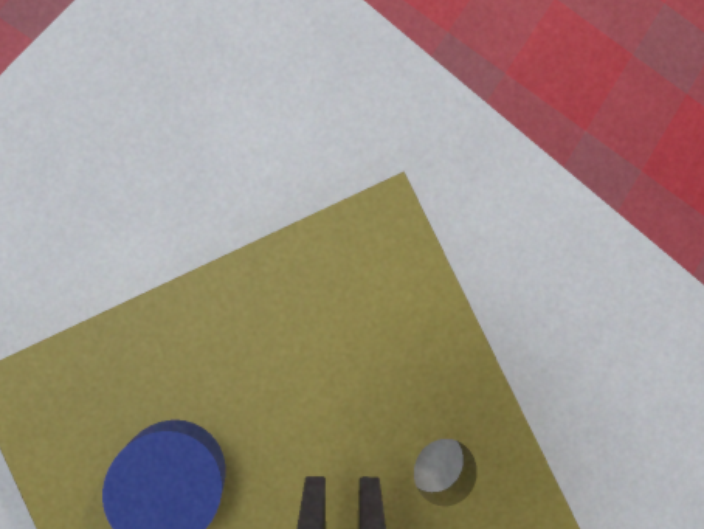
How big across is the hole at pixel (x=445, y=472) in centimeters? about 1.9 centimeters
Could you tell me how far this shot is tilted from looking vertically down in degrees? about 9 deg
